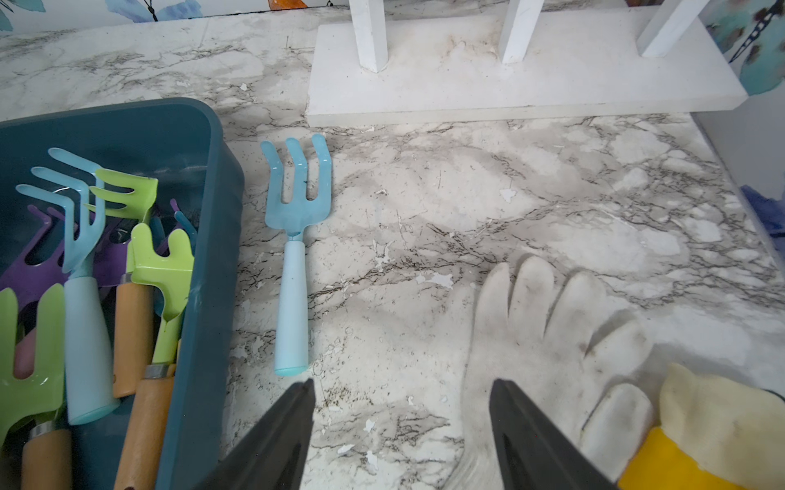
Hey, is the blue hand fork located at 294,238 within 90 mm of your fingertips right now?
no
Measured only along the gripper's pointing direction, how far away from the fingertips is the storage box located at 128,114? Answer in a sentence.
The approach-axis offset between the TCP and the storage box located at 128,114 is 199 mm.
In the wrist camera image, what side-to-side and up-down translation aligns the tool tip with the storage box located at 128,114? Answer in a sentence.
Before approaching the storage box located at 128,114, the arm must first move 237 mm to the left and 75 mm up.
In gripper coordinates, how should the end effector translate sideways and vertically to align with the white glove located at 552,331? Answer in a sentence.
The sideways and vertical offset from the gripper's axis to the white glove located at 552,331 is 125 mm to the right and 68 mm down.
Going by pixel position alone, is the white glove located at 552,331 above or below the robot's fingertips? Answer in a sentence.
The white glove located at 552,331 appears above the robot's fingertips in the shot.
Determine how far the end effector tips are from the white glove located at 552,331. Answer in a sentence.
The white glove located at 552,331 is located 176 mm from the end effector's fingertips.
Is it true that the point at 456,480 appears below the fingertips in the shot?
Yes.
